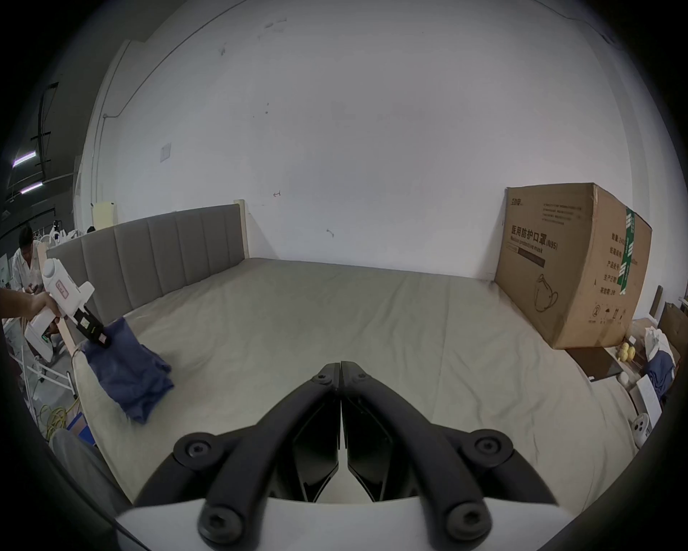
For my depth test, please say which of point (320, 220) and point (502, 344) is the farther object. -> That would be point (320, 220).
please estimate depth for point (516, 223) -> 695 millimetres from the camera.
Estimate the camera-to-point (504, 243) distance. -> Roughly 815 millimetres.
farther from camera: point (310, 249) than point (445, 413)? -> yes
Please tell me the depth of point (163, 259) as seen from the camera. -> Estimated at 673 millimetres.
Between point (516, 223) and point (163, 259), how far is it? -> Best guess: 1593 millimetres.
